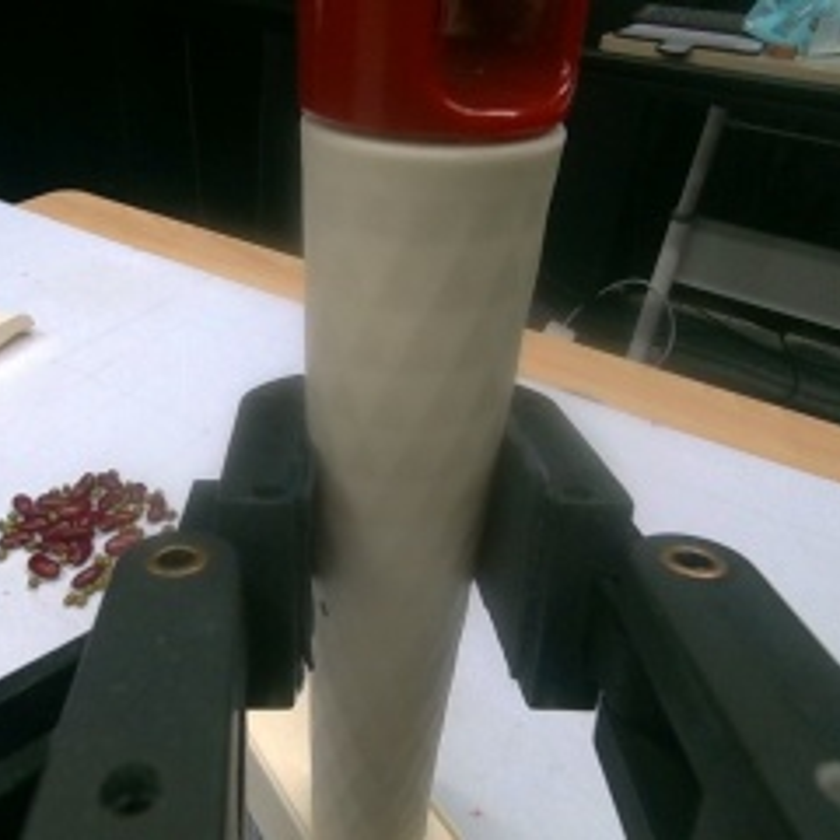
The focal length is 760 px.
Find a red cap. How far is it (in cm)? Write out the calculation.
Pixel: (418, 68)
Endpoints: (299, 70), (575, 70)
Apparent span = 575 - 299 = 276 px
Actual span: about 2.5 cm
Depth = focal length * actual span / apparent span = 760 * 2.5 / 276 = 6.9 cm
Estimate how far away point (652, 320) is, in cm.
157.2
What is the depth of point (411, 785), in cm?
12.5
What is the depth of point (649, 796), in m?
0.069
